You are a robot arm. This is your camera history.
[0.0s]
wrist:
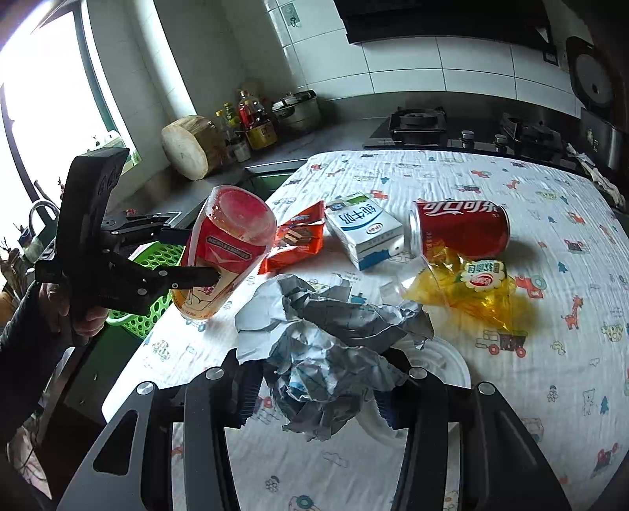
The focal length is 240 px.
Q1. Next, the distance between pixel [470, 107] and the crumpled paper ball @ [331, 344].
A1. about 1113 mm

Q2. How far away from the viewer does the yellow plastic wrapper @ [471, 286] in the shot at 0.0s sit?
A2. about 164 mm

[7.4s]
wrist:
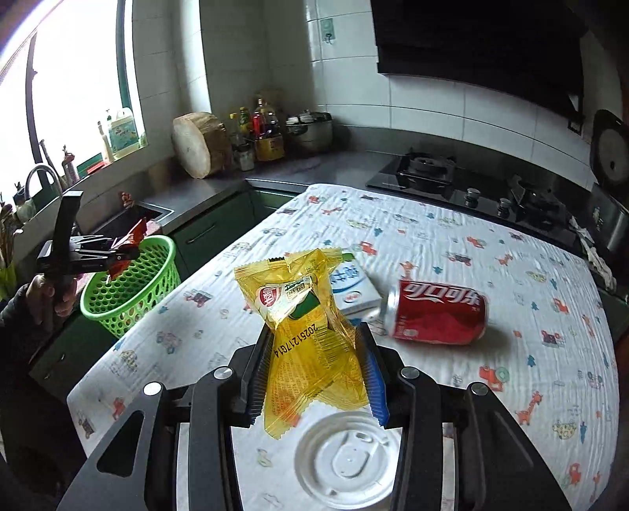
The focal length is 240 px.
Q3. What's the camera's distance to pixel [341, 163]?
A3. about 864 mm

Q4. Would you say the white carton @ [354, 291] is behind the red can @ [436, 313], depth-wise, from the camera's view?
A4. yes

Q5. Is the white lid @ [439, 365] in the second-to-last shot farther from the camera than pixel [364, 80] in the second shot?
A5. no

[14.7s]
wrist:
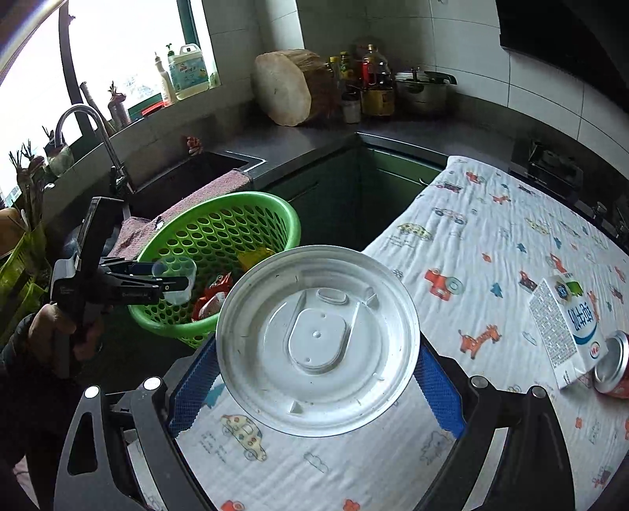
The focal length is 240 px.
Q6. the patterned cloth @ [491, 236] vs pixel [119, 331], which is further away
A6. pixel [119, 331]

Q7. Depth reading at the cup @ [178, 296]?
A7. about 266 mm

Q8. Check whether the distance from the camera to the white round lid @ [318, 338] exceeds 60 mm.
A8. yes

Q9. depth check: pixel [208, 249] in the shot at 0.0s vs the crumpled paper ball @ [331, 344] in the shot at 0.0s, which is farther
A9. pixel [208, 249] in the shot at 0.0s

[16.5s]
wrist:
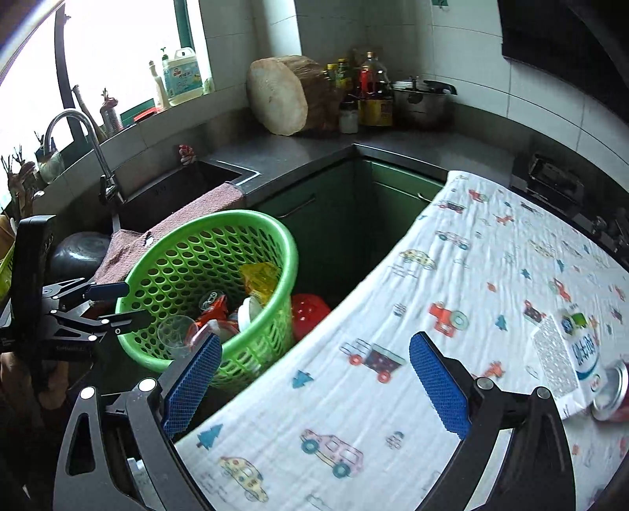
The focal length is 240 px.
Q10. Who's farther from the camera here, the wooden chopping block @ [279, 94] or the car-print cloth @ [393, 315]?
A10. the wooden chopping block

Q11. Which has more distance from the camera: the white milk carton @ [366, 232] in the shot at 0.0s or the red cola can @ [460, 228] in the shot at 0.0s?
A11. the white milk carton

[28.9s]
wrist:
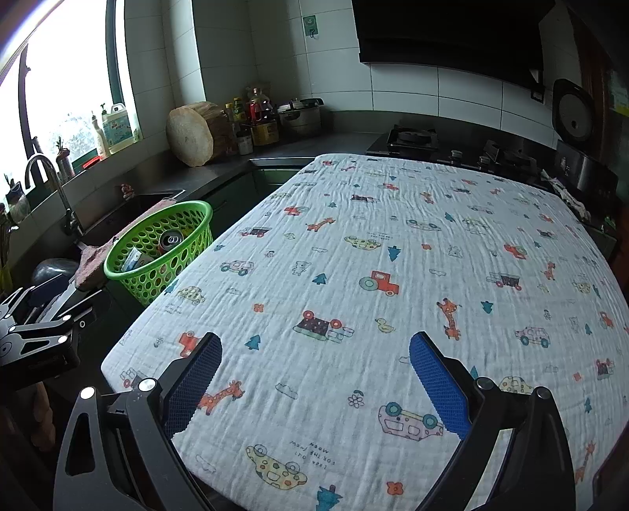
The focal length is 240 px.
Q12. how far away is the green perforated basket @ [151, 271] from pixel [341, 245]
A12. about 324 mm

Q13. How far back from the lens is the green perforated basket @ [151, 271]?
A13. about 356 mm

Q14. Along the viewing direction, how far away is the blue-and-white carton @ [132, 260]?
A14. about 416 mm

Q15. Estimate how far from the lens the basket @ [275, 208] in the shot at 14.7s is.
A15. about 352 mm

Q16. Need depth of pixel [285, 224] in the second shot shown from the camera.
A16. about 494 mm

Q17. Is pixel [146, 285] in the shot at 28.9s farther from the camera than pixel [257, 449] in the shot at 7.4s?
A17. yes

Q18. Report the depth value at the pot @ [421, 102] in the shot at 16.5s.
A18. about 638 mm

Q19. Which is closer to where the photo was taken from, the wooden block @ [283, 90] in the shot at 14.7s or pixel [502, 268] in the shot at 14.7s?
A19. pixel [502, 268] in the shot at 14.7s

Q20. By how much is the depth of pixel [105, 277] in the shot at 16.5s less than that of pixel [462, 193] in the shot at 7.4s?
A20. 275 mm

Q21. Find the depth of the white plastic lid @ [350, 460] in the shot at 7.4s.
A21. about 164 mm

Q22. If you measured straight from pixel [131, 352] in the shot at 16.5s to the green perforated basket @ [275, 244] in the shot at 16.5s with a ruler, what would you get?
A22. about 238 mm

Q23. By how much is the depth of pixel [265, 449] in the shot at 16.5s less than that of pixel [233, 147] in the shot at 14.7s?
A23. 540 mm

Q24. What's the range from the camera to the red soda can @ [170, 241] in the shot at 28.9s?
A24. about 430 mm

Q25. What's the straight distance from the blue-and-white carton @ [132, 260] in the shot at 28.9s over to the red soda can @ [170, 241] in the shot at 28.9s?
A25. about 108 mm

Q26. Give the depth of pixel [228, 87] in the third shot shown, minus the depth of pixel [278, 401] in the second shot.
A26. 625 mm

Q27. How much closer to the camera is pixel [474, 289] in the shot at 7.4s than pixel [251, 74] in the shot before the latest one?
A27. 345 mm

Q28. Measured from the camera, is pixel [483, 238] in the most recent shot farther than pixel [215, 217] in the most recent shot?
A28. no

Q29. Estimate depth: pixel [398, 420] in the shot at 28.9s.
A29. about 152 mm

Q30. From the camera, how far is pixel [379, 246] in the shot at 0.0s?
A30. about 262 mm

